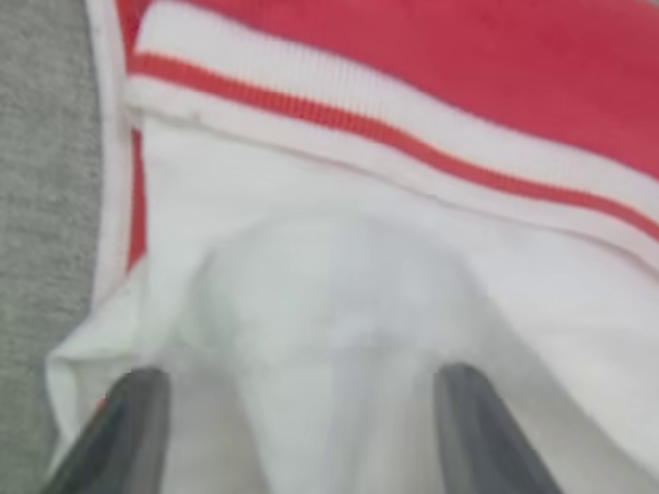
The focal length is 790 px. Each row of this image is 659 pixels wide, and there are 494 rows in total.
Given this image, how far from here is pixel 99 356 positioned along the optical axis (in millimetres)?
109

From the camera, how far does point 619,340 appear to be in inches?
5.25

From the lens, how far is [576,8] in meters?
0.158

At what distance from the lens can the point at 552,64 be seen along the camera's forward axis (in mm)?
156

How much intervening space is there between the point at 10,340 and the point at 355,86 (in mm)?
68

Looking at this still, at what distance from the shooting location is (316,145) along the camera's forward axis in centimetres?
13.0

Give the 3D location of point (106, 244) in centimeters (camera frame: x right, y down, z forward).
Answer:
(-3.3, 0.0, 11.8)

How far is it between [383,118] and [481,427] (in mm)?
62

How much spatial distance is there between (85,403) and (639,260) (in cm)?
9.9

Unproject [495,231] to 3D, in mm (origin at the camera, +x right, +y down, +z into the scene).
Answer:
(28, -3, 136)

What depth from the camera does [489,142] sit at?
142 millimetres

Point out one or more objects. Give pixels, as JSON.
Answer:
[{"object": "white sleeve", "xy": [337, 297]}]

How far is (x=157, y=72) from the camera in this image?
12.4 centimetres

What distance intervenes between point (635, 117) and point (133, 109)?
9.9 centimetres

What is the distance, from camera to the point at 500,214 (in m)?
0.138
